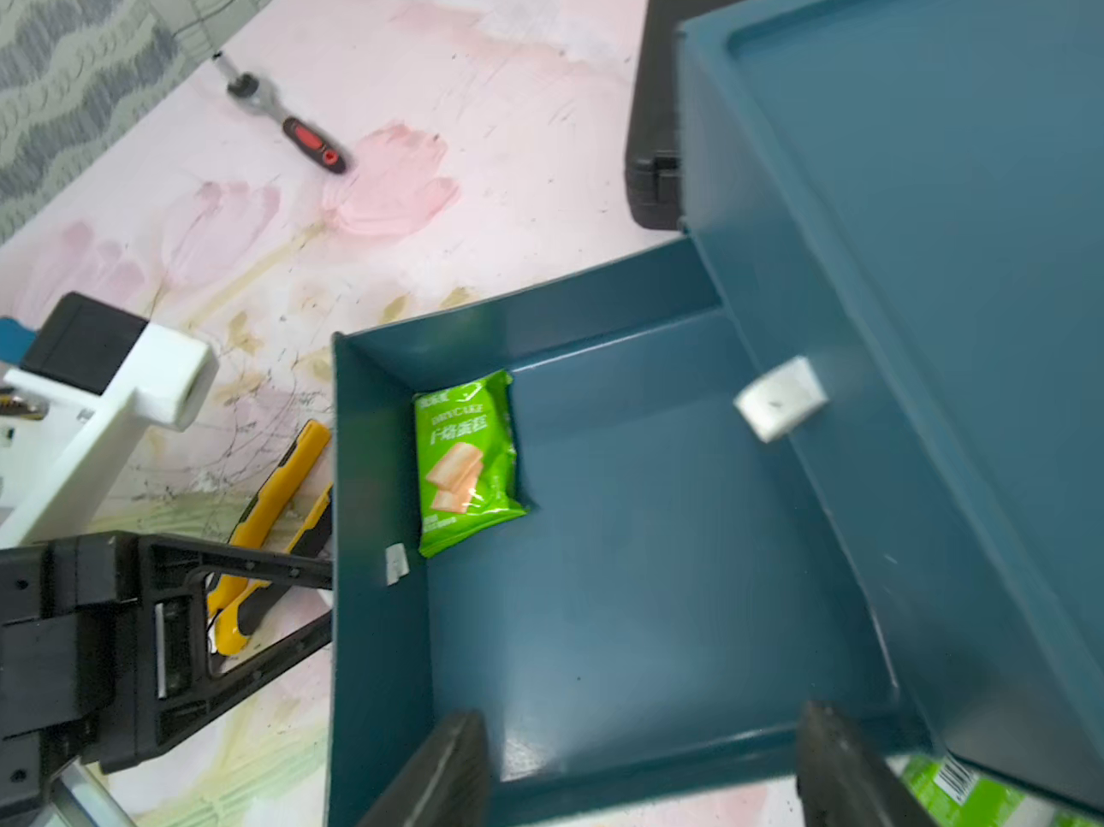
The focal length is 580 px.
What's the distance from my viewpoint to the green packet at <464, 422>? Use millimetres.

279 millimetres

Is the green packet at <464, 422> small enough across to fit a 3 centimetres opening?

no

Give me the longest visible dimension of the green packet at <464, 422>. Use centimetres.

6.8 centimetres

